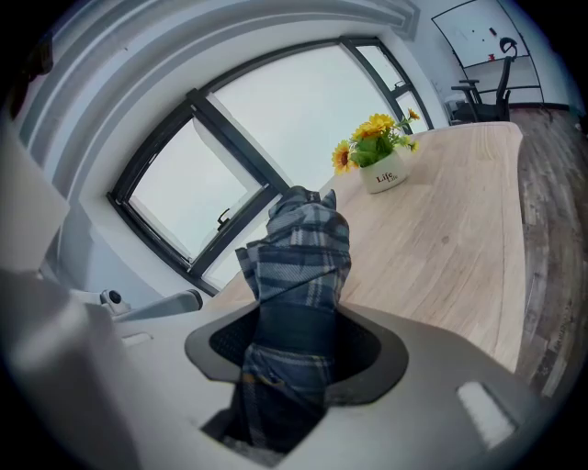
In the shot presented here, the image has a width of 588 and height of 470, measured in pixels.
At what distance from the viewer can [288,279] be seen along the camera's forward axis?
8.4 centimetres

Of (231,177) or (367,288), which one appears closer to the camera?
(367,288)

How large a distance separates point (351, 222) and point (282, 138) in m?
0.91

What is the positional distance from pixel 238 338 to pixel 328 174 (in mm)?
1180

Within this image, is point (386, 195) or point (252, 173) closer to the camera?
point (386, 195)

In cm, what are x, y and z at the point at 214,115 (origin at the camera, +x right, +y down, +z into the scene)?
(-50.7, -73.5, 63.2)

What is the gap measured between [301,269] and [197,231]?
1.05m

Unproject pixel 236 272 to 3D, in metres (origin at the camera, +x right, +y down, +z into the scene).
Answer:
(-0.443, 0.295, 0.968)

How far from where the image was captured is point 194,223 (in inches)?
33.39

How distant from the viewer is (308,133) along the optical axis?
3.082 ft

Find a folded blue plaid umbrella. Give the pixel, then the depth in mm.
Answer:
(299,258), 85 mm

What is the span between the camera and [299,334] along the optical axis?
2.85 inches

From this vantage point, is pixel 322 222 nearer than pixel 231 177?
Yes

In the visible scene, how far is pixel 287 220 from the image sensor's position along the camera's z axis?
0.10 meters

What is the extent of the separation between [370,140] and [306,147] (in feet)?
2.73

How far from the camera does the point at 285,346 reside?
0.230ft

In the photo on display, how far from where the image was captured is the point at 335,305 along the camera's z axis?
8.7 centimetres

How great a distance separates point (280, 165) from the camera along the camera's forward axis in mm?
949
